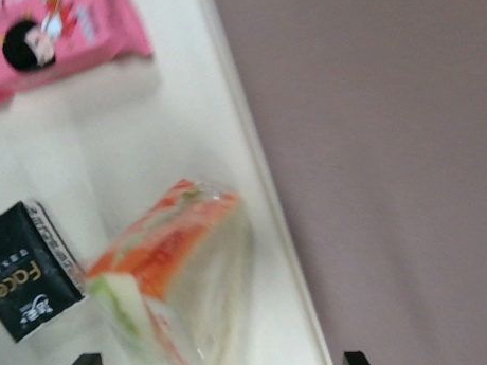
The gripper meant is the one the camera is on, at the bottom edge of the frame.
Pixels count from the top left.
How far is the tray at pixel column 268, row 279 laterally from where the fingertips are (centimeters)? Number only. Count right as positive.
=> 2.0
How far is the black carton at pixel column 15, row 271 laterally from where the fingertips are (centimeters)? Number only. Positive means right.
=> -13.5
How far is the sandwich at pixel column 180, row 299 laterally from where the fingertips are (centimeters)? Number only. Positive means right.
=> -2.3
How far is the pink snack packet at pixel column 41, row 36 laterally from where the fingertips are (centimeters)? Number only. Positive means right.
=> -11.3
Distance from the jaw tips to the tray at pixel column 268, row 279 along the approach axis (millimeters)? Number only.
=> 117
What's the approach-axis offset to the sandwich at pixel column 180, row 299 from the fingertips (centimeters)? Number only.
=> 3.2
